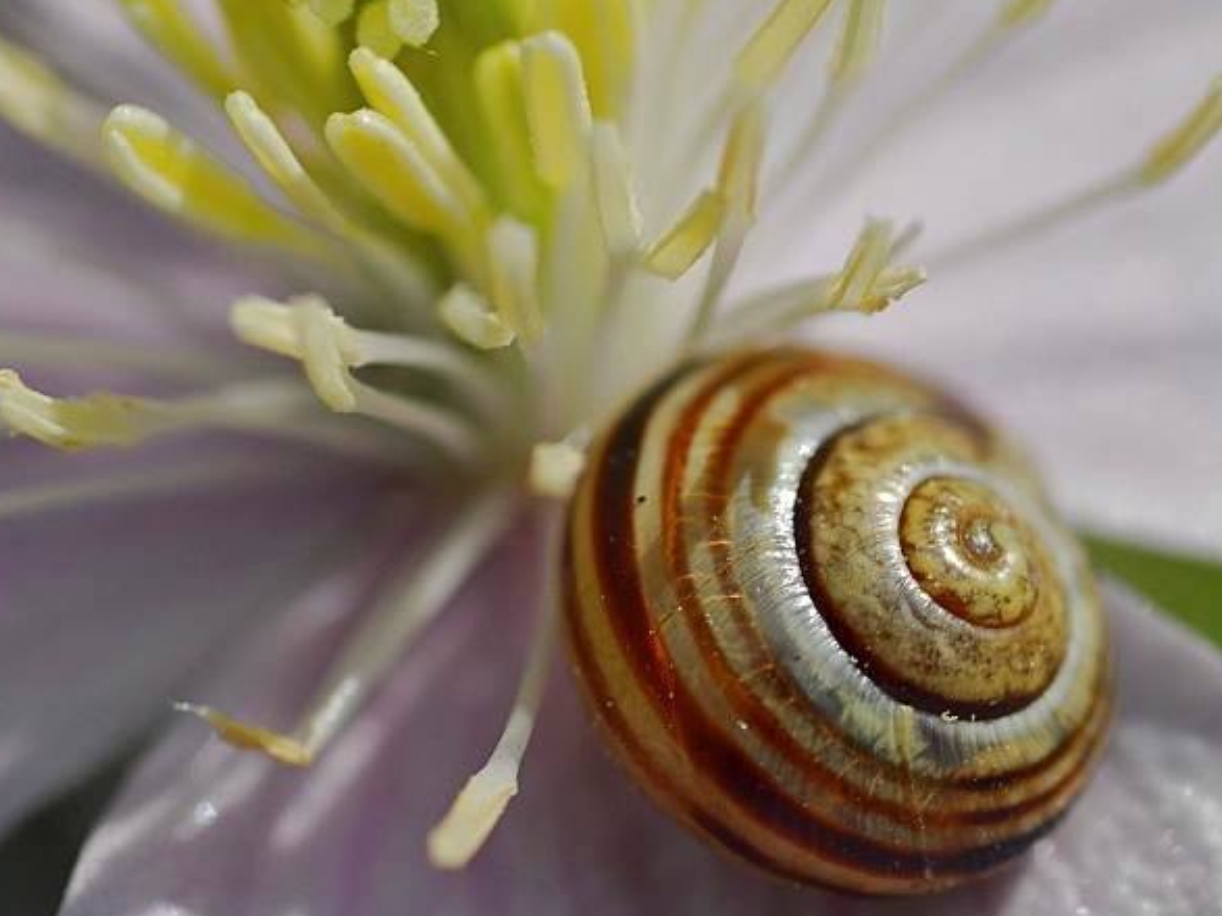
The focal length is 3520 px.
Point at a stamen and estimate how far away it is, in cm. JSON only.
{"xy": [1010, 7], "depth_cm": 9.1}
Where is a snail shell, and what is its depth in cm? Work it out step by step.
Pixel: (835, 623)
Opposite edges: (619, 419), (1048, 827)
Apparent size = sqrt((1048 - 619)**2 + (827 - 419)**2) = 592 px
Real size ~ 1.3 cm
Distance = focal length * real size / apparent size = 3520 * 1.3 / 592 = 7.7 cm
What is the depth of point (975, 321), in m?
0.100
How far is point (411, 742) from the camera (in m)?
0.090
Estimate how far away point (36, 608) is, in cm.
9.3
